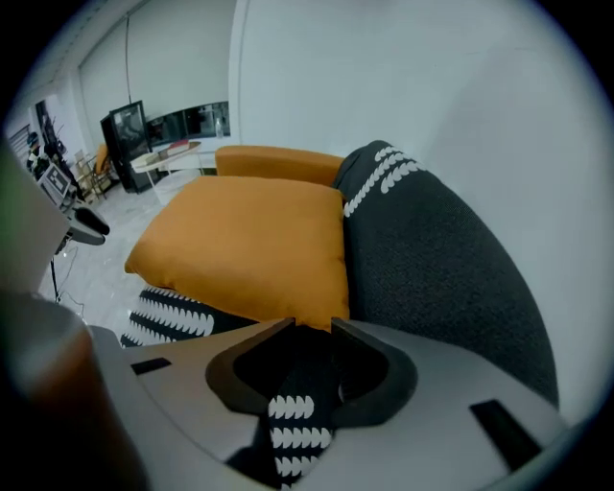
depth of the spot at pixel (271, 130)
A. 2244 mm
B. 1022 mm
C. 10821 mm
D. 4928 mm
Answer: B
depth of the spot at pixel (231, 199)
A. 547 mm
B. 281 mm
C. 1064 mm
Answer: B
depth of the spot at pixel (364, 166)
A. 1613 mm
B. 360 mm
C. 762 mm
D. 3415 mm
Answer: B
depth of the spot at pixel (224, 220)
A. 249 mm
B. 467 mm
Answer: A
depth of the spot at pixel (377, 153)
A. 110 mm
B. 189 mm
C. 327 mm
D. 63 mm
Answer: C
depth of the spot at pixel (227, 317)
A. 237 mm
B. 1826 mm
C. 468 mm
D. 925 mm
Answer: A
